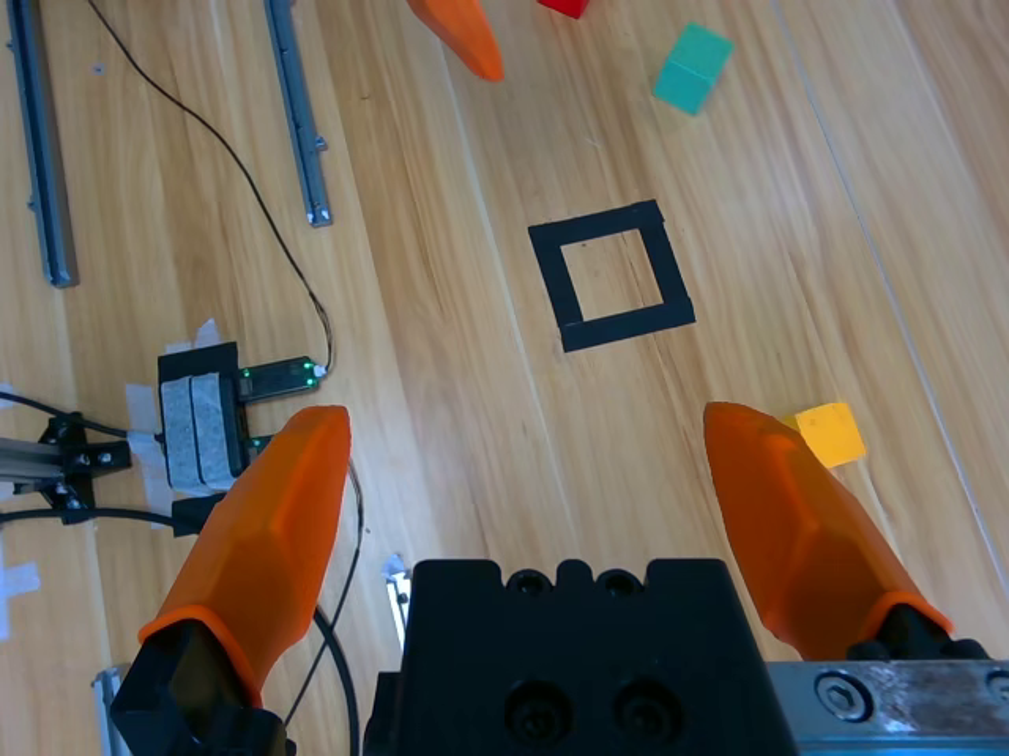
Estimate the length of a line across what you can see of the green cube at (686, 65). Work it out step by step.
True span ≈ 3.9 cm
Edge pixels: (670, 57), (716, 81)
Span in pixels = √((716 − 670)² + (81 − 57)²) = 52 px
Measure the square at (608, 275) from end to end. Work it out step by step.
True span ≈ 9.9 cm
Edge pixels: (548, 291), (673, 259)
Span in pixels = √((673 − 548)² + (291 − 259)²) = 129 px
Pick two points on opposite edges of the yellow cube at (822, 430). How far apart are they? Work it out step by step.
True span ≈ 4.0 cm
Edge pixels: (814, 408), (837, 465)
Span in pixels = √((837 − 814)² + (465 − 408)²) = 61 px
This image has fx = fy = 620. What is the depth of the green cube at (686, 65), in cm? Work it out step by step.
Depth = focal length × true span / span in pixels = 620 × 3.9 / 52 = 46.5 cm
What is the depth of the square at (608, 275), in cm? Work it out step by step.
Depth = focal length × true span / span in pixels = 620 × 9.9 / 129 = 47.6 cm
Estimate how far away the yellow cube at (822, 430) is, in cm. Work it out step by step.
Depth = focal length × true span / span in pixels = 620 × 4.0 / 61 = 40.7 cm
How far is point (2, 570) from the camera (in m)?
0.405
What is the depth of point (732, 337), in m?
0.458
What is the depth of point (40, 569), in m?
0.406
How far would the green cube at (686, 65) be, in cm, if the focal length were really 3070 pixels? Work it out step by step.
Depth = focal length × true span / span in pixels = 3070 × 3.9 / 52 = 230.2 cm
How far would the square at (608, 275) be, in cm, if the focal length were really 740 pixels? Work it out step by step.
Depth = focal length × true span / span in pixels = 740 × 9.9 / 129 = 56.8 cm
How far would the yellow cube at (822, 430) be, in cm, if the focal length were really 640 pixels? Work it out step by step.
Depth = focal length × true span / span in pixels = 640 × 4.0 / 61 = 42.0 cm
